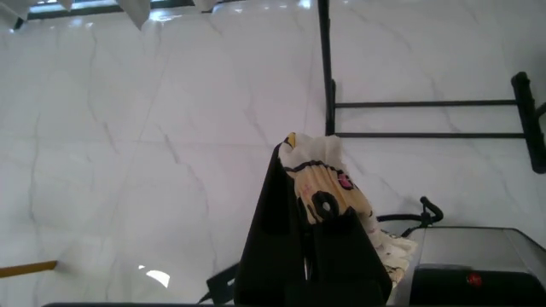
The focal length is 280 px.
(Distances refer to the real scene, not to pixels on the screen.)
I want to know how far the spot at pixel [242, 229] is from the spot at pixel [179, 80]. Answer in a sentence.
The Euclidean distance from the spot at pixel [242, 229] to the spot at pixel [179, 80] measures 0.846 metres.
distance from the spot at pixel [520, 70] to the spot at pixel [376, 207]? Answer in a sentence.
The distance from the spot at pixel [520, 70] to the spot at pixel [376, 207] is 0.824 metres.
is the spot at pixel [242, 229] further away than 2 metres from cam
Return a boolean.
False
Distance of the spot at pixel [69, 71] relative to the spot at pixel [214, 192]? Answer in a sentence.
A string stretched from the spot at pixel [214, 192] to the spot at pixel [69, 71] would measure 1.237 metres.
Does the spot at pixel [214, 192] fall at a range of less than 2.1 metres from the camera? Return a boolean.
True
